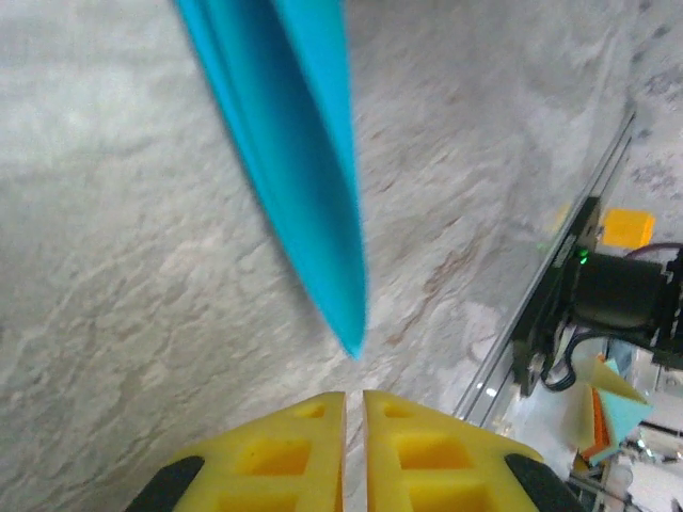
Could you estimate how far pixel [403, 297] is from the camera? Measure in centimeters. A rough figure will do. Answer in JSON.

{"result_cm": 15}

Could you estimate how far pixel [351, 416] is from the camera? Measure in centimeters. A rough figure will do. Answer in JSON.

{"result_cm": 14}

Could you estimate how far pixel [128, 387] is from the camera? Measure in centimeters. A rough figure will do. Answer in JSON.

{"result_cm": 8}

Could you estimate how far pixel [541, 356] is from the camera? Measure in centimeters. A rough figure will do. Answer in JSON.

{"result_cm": 30}

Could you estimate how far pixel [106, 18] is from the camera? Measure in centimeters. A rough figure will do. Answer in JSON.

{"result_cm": 6}

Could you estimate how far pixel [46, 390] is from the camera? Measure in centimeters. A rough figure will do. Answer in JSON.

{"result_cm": 7}

